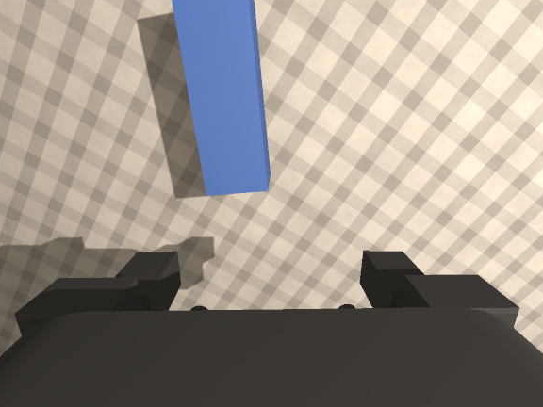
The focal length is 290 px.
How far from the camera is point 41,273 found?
302 mm

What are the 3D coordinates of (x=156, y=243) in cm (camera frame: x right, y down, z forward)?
(-11.1, 3.9, 28.5)

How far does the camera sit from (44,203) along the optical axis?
0.903 feet

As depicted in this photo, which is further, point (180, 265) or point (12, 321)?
point (12, 321)

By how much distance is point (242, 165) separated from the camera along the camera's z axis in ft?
0.671

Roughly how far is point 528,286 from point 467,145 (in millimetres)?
167

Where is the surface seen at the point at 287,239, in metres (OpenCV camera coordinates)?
(0.016, 0.035, 0.279)

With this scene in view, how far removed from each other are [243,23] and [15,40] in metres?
0.189

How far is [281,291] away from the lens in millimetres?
299

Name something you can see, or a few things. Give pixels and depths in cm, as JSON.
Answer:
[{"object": "block", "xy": [223, 83], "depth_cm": 18.7}]

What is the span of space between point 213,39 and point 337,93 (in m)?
0.104

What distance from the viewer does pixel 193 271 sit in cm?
29.5

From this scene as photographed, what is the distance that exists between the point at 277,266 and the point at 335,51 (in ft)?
0.638

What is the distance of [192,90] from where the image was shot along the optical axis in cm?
18.9

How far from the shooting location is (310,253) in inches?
11.14

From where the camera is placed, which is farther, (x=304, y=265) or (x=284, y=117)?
(x=304, y=265)

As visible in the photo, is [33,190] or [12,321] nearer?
[33,190]

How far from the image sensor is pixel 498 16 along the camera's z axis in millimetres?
211
